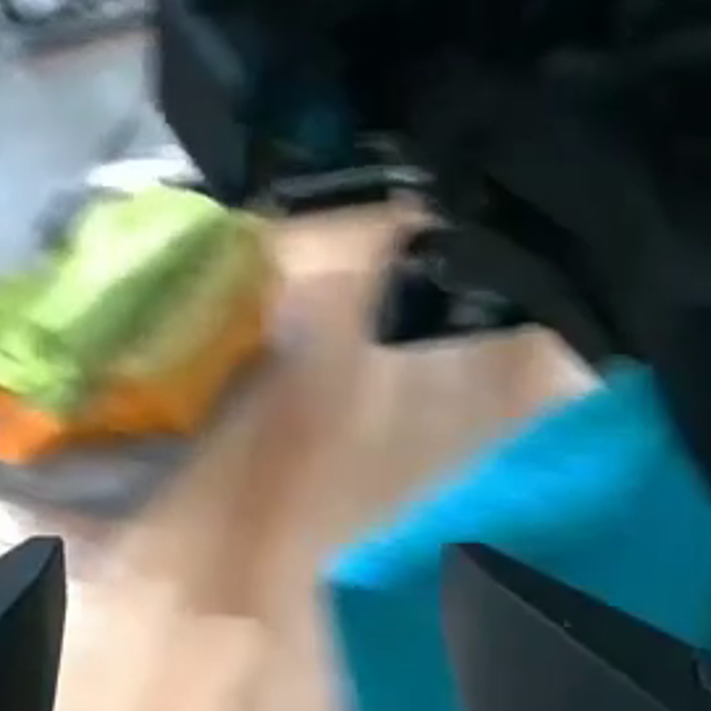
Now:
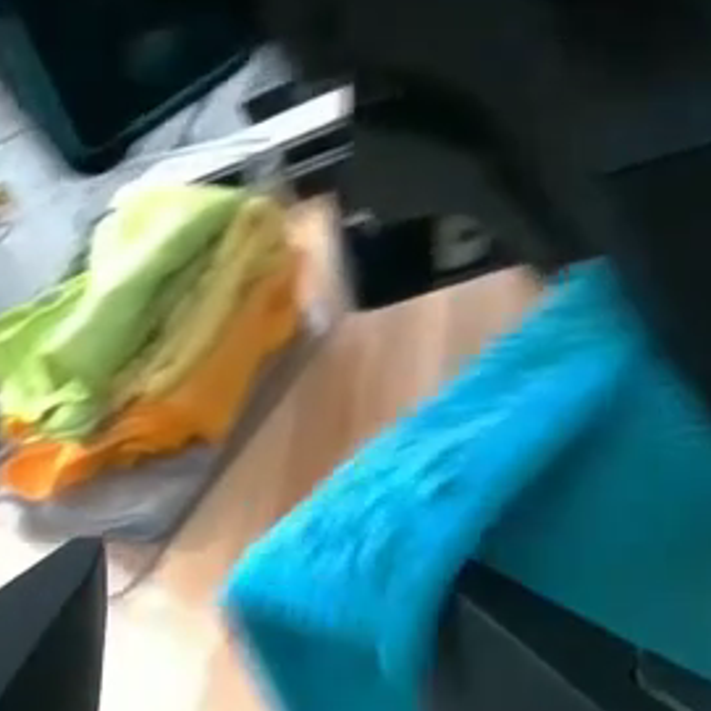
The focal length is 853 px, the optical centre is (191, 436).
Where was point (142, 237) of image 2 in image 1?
[140, 233]
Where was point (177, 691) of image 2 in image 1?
[132, 653]
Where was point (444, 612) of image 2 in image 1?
on the gripper
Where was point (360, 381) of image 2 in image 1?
[319, 398]
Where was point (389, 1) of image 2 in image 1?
[503, 149]
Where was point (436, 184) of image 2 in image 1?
[499, 278]
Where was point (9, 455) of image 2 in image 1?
out of view
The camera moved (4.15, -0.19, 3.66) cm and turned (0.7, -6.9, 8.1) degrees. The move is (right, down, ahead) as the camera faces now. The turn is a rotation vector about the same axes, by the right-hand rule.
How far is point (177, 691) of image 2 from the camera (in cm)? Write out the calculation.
In image 1: (132, 653)
Lens distortion: small
With the camera's turn undone = (132, 653) rotated by (-0.7, 6.9, -8.1) degrees = (267, 663)
Disparity in x = 267 - 177 = 90 px
Pixels from centre = 267 - 191 = 76 px
Depth = (focal length * move right - pixels from centre * move ahead) / disparity = (853 * 4.15 - 76 * 3.66) / 90 = (3539.95 - 278.16) / 90 = 3261.79 / 90 = 36.2 cm
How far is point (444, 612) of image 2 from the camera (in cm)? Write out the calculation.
In image 1: it moves with the camera, so can't triangulate
Depth: about 9.0 cm
